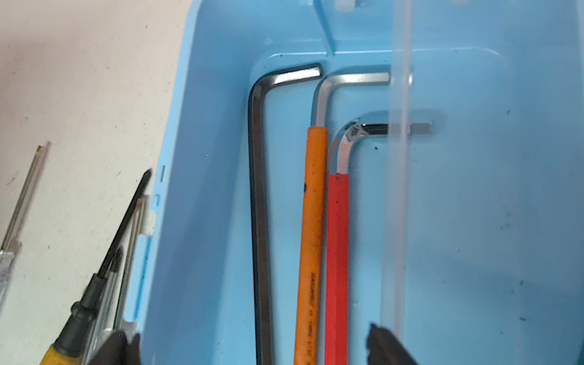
Is the point at (118, 259) nearer than 40 centimetres to the camera or not?
(A) No (B) Yes
-> B
Has the point at (456, 310) got more than 10 centimetres of space between it and the camera?
(A) Yes (B) No
-> A
Let me check the distance from the point at (42, 217) to the point at (456, 310).
(A) 17.1 centimetres (B) 25.8 centimetres
-> B
How far does the point at (13, 171) lie from the point of view of this shot?
(A) 29.0 centimetres (B) 3.8 centimetres (C) 7.4 centimetres (D) 14.7 centimetres
-> A
